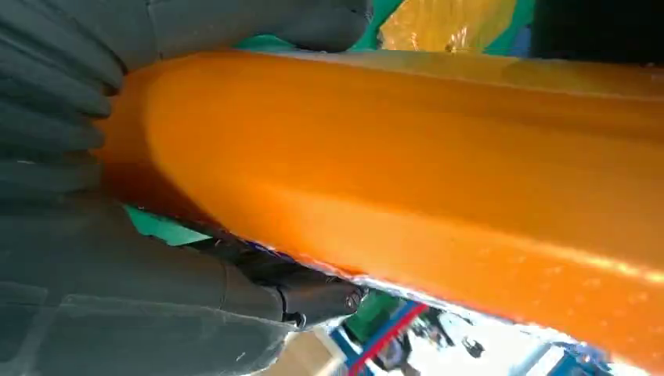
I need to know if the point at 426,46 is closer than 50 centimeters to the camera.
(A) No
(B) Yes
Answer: B
